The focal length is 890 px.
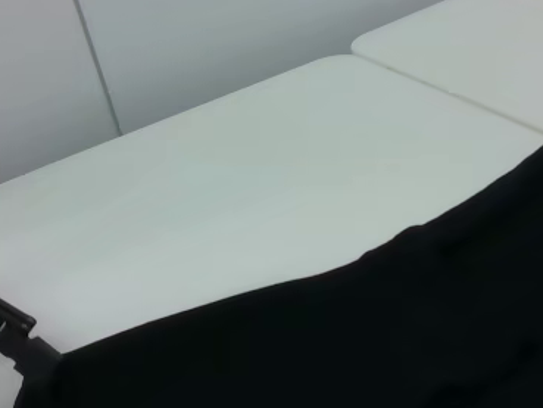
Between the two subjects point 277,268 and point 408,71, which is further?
point 408,71

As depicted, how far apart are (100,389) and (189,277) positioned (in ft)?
0.344

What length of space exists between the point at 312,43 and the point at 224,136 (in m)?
0.189

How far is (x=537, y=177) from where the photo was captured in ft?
1.762

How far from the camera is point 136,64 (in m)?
0.782

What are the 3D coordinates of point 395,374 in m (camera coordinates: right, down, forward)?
(0.056, 0.078, 0.417)

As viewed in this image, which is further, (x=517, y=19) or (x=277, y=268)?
(x=517, y=19)

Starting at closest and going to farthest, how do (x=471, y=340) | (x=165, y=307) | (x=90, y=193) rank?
1. (x=471, y=340)
2. (x=165, y=307)
3. (x=90, y=193)

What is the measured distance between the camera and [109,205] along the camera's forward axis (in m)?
0.643

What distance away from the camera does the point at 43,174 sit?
0.721m

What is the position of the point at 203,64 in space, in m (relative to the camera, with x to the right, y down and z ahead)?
(-0.062, -0.128, 0.809)

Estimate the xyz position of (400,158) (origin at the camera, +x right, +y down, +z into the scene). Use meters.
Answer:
(0.087, -0.031, 0.606)

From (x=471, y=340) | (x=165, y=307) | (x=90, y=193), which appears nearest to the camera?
(x=471, y=340)

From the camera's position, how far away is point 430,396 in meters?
0.400

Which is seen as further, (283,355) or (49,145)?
(49,145)

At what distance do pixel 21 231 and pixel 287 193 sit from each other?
0.649 ft

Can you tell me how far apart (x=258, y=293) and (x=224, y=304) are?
2.0 centimetres

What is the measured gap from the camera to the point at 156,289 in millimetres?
533

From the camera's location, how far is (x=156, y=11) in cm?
76.9

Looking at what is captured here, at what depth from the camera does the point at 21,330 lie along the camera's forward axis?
46.8 cm

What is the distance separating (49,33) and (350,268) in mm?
379

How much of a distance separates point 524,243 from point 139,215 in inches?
10.38

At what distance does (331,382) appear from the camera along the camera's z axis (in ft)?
1.383
